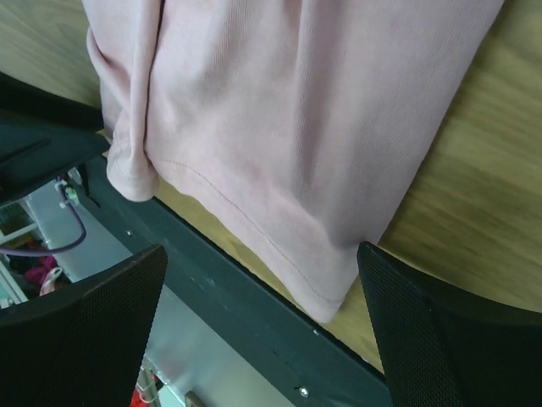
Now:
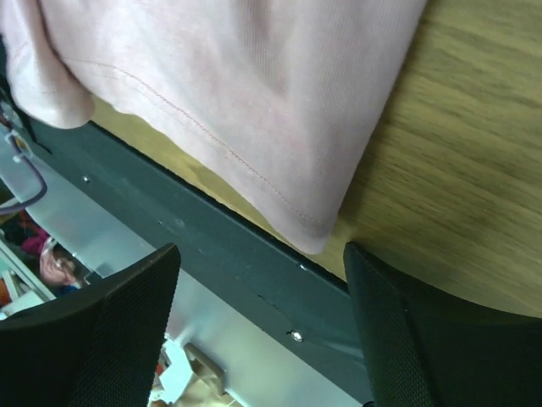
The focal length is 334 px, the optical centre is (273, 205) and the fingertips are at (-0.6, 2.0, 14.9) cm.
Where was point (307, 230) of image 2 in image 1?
[324, 306]
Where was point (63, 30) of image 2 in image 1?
[156, 142]
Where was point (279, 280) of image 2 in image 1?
[293, 340]
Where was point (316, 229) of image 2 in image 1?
[329, 304]
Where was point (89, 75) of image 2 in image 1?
[165, 169]
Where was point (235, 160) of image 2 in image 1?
[272, 247]
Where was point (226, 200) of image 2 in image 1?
[258, 271]
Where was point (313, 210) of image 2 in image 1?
[330, 292]
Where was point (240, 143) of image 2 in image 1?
[277, 237]
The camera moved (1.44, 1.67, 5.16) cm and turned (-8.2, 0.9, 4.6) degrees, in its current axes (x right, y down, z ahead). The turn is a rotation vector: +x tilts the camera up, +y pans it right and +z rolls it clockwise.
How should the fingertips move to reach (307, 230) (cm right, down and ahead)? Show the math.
Same point in image 1: (324, 306)
Lens distortion: small
With the camera's turn undone = (324, 306) rotated by (8.2, -0.9, -4.6) degrees = (323, 252)
Parallax in y = 252 - 230 = 22 px
Pixels from centre = 252 - 205 = 47 px
Depth = (focal length * move down - pixels from centre * move ahead) / parallax = (334 * 1.67 - 47 * 5.16) / 22 = (557.78 - 242.52) / 22 = 315.26 / 22 = 14.3 cm
Right of the camera = (x - centre x) * depth / focal length = (307 - 273) * 14.3 / 334 = 1.5 cm
Down from the camera = (y - centre y) * depth / focal length = (230 - 205) * 14.3 / 334 = 1.1 cm
From the fingertips = (right, down, depth) - fingertips = (1.5, 1.1, 14.3) - (-0.6, 2.0, 14.9) = (2.1, -0.9, -0.6) cm
Would closing now pinch that exact spot? maybe
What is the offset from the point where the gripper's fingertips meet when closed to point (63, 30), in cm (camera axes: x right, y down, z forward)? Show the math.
Same point in image 1: (156, 142)
Lens distortion: small
With the camera's turn undone = (156, 142) rotated by (8.2, -0.9, -4.6) degrees = (139, 101)
Parallax in x = 139 - 63 = 76 px
Pixels from centre = 139 - 273 = -134 px
Depth = (focal length * move right - pixels from centre * move ahead) / parallax = (334 * 1.44 - (-134) * 5.16) / 76 = (480.96 - (-691.44)) / 76 = 1172.4 / 76 = 15.4 cm
Right of the camera ≈ -9.9 cm
Down from the camera ≈ -8.2 cm
From the fingertips = (right, down, depth) - fingertips = (-9.9, -8.2, 15.4) - (-0.6, 2.0, 14.9) = (-9.3, -10.2, 0.5) cm
Would closing now pinch that exact spot? no
